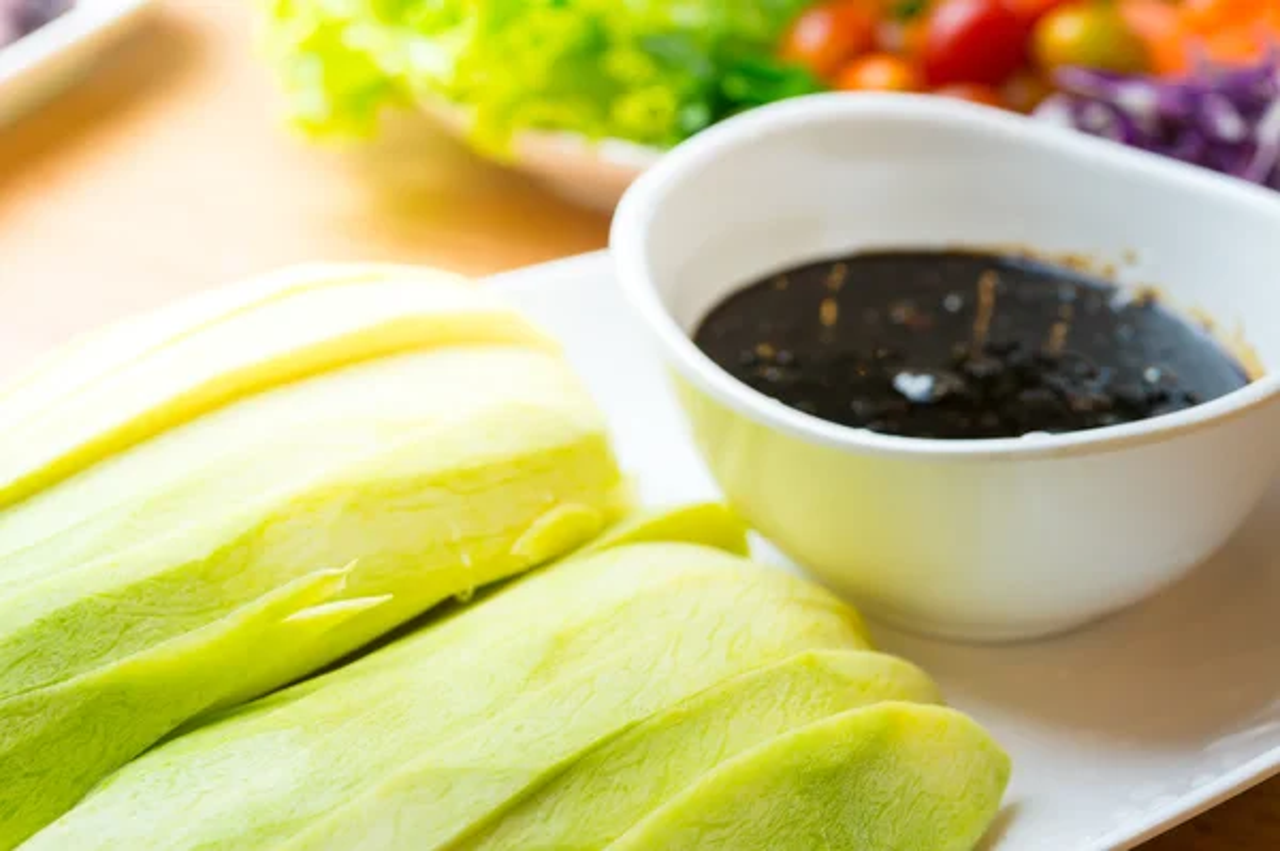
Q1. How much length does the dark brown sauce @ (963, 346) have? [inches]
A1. 3.1 inches

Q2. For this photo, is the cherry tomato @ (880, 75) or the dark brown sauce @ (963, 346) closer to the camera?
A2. The dark brown sauce

